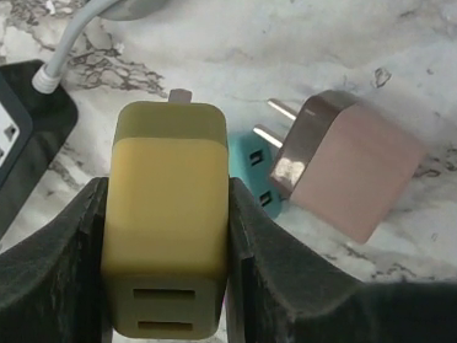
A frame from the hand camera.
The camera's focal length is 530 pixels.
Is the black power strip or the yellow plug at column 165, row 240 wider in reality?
the black power strip

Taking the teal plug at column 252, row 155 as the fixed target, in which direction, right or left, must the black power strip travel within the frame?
right

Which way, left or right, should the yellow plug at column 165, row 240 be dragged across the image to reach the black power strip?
left

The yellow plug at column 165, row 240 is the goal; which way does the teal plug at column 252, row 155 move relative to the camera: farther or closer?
closer

